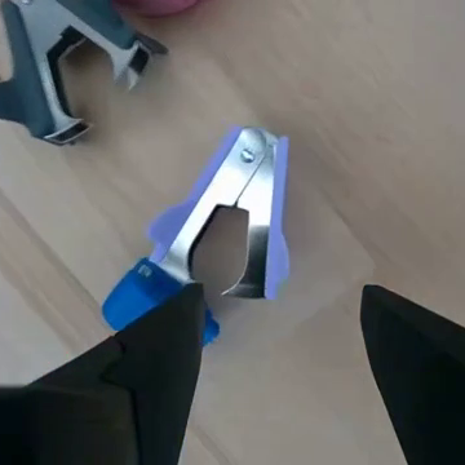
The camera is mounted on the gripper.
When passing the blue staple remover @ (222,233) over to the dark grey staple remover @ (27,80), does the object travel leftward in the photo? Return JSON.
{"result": "yes"}
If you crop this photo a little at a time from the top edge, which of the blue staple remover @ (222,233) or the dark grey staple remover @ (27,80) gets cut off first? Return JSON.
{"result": "the dark grey staple remover"}
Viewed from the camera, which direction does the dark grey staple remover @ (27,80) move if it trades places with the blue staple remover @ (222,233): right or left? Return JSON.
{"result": "right"}
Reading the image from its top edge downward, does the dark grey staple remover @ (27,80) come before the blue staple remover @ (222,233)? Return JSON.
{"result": "yes"}
